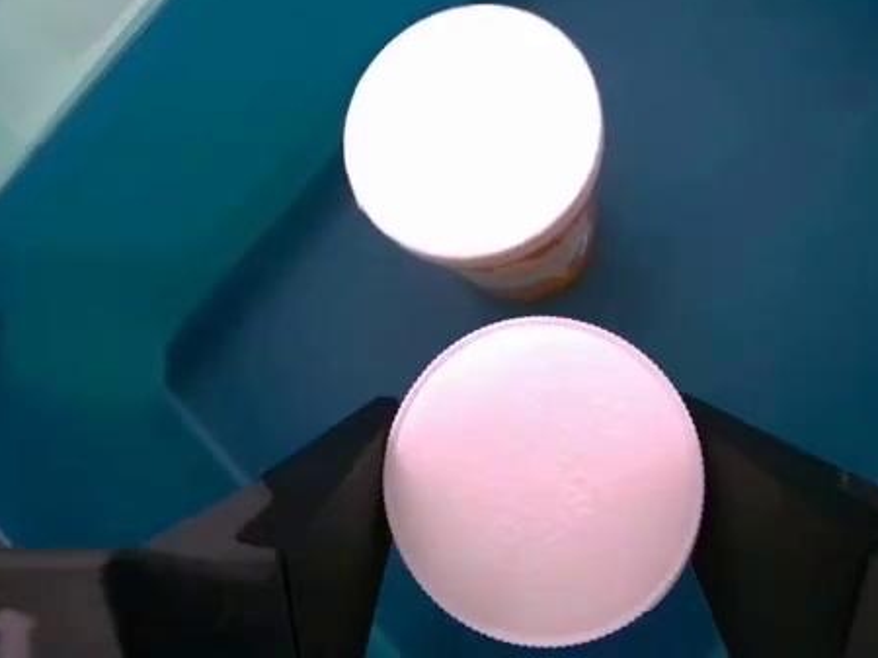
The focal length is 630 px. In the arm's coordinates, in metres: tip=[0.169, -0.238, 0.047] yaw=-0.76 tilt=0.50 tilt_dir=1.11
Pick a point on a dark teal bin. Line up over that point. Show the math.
Dark teal bin: pixel (853, 209)
Spot straight below the gripper: (526, 423)
Gap right in the image ≈ 0.081 m
Gap up in the image ≈ 0.052 m
Image right, in the arm's axes = (cos(yaw), sin(yaw)) = (cos(-0.76), sin(-0.76)) = (0.725, -0.689)
Image up, in the arm's axes = (-sin(yaw), cos(yaw)) = (0.689, 0.725)
Move = gap right × image right + gap up × image up = 0.081 × (0.725, -0.689) + 0.052 × (0.689, 0.725) = (0.095, -0.018) m
Goal = tip + move = (0.169, -0.238) + (0.095, -0.018) = (0.264, -0.256) m
Distance to move = √(0.095² + (-0.018)²) = 0.097 m
Lined up already (within 0.02 m)? 0.097 ≥ 0.02, so no
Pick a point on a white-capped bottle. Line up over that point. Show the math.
White-capped bottle: pixel (543, 481)
Spot straight below the gripper: (526, 423)
Gap right in the image ≈ 0.003 m
Gap up in the image ≈ -0.006 m
Image right, in the arm's axes = (cos(yaw), sin(yaw)) = (cos(-0.76), sin(-0.76)) = (0.725, -0.689)
Image up, in the arm's axes = (-sin(yaw), cos(yaw)) = (0.689, 0.725)
Move = gap right × image right + gap up × image up = 0.003 × (0.725, -0.689) + (-0.006) × (0.689, 0.725) = (-0.002, -0.006) m
Goal = tip + move = (0.169, -0.238) + (-0.002, -0.006) = (0.167, -0.244) m
Distance to move = √((-0.002)² + (-0.006)²) = 0.006 m
Lined up already (within 0.02 m)? 0.006 < 0.02, so yes
